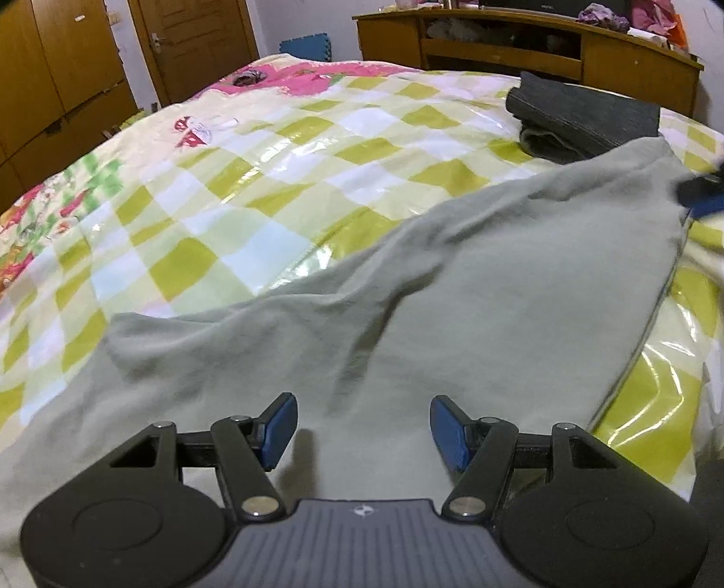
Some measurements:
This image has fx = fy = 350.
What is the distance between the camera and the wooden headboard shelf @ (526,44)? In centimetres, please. 90.1 centimetres
